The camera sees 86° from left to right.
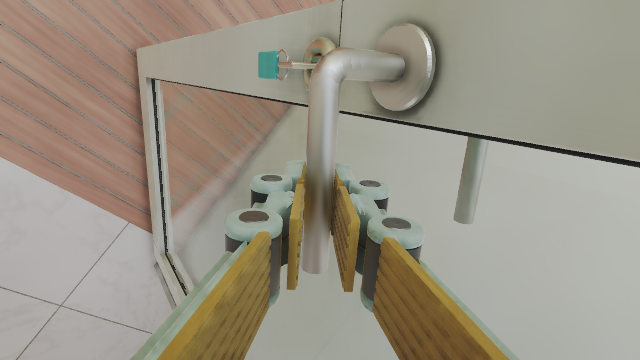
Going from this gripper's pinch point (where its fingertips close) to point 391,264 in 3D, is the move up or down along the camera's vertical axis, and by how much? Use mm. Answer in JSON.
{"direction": "down", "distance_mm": 17}

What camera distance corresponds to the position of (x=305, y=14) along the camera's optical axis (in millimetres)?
274

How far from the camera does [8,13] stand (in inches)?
32.38

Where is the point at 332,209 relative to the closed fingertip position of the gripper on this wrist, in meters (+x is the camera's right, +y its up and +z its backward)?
(0.008, -0.006, 0.011)

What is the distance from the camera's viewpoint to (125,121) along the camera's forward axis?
1022 mm

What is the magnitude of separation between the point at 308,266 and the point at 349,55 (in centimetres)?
11.5

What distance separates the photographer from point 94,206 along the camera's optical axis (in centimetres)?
103.6

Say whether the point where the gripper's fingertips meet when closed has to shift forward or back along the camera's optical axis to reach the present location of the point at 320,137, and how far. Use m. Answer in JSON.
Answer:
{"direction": "back", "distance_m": 0.028}

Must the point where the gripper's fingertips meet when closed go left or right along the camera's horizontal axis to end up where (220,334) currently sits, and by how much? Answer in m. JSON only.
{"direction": "left", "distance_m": 0.022}

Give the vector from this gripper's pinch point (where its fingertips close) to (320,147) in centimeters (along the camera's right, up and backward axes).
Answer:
(0.2, 2.7, 2.6)

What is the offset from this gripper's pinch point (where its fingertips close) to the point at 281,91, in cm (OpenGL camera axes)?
(-3.5, 9.3, -12.0)

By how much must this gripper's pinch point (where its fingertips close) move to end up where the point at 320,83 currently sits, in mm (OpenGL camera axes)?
(2, 57, 35)

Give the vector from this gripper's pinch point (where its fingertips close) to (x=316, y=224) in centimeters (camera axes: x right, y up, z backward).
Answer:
(-0.1, -1.4, 1.4)

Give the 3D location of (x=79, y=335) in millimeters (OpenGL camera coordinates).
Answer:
(-782, -506, -1109)

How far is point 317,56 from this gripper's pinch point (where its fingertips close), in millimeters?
119

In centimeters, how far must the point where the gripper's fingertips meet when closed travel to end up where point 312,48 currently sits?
12.4

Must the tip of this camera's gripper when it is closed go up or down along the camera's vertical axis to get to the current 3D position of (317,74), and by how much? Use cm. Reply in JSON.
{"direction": "up", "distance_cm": 6.2}

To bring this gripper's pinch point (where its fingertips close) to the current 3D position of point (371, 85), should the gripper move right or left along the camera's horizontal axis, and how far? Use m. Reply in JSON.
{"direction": "right", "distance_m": 0.034}
